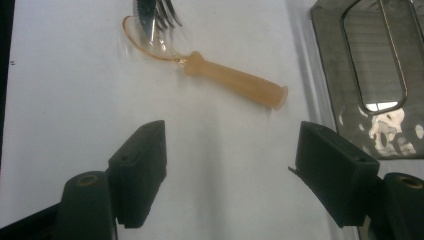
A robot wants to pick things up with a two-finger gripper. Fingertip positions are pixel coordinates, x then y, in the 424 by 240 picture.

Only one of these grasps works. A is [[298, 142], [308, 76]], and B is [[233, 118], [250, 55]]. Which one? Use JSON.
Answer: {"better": "B", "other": "misses"}

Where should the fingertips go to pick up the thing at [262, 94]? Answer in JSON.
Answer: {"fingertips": [[237, 107], [253, 67]]}

